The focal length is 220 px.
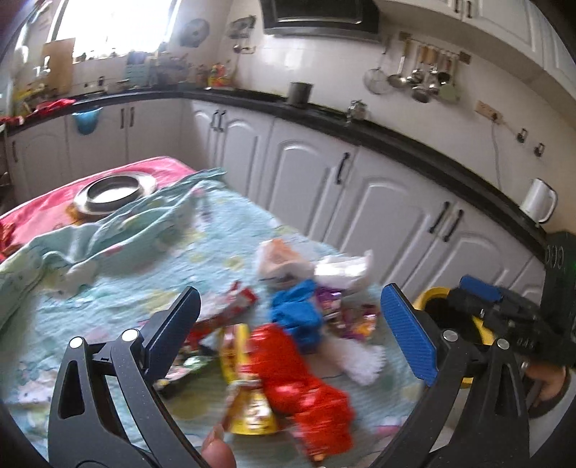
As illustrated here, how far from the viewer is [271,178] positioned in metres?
1.01

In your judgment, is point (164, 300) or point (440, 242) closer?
point (164, 300)

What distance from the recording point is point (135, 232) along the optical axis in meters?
0.29

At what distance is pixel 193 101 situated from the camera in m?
1.18

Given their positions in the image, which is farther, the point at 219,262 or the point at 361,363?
the point at 219,262

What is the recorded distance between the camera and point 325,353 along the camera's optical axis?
216 millimetres

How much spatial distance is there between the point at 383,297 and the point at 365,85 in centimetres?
135.2

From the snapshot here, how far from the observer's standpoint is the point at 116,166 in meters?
1.05

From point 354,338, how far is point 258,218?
0.27 metres

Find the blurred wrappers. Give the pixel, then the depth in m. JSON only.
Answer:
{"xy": [288, 364], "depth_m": 0.172}

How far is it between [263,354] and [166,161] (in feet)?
1.98

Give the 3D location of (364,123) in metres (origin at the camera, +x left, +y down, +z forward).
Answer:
(-0.443, -0.613, 1.126)

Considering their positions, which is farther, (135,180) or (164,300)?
(135,180)

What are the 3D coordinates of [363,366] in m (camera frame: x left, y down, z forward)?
(-0.079, 0.143, 0.190)

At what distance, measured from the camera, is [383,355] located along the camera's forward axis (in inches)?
8.16

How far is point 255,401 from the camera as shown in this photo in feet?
0.48

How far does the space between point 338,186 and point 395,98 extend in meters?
0.74

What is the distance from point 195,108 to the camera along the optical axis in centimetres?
118.5
